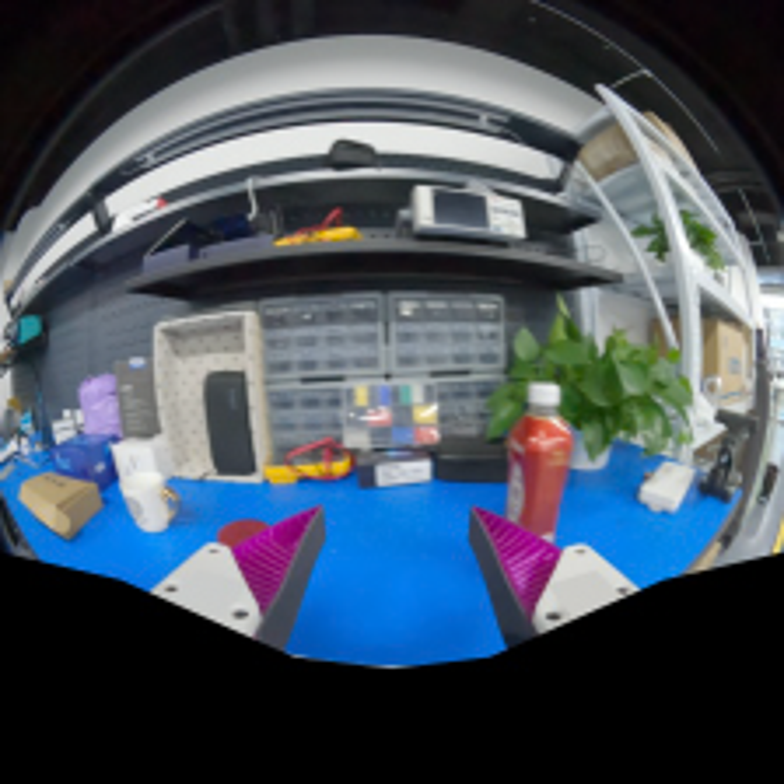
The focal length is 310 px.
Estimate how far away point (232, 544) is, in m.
0.345
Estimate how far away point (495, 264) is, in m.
0.600
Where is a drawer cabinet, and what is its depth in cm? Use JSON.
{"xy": [379, 362], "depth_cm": 65.8}
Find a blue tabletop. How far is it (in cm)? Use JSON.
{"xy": [386, 561], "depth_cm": 33.9}
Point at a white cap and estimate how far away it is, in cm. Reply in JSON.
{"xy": [544, 397], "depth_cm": 26.6}
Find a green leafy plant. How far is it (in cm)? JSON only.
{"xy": [624, 379], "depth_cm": 33.6}
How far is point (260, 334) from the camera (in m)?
0.612
